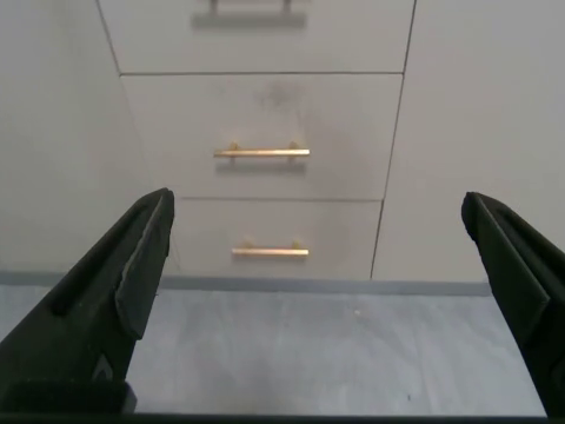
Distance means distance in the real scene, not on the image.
* **Distance (the spot at pixel x=73, y=112, the spot at pixel x=365, y=143):** 46.2cm.
* **real distance the spot at pixel x=365, y=267 to the spot at pixel x=313, y=381:** 25.9cm.
* **camera range to the spot at pixel x=316, y=199:** 70.6cm.
* **depth of the spot at pixel x=73, y=112:** 60.1cm.
* **deeper object, the spot at pixel x=349, y=190 vs the spot at pixel x=365, y=267:** The spot at pixel x=365, y=267.
* **distance from the spot at pixel x=232, y=193 to the spot at pixel x=349, y=190:** 21.1cm.
* **the spot at pixel x=313, y=381 depth value:** 71.9cm.
* **depth of the spot at pixel x=365, y=143:** 62.2cm.
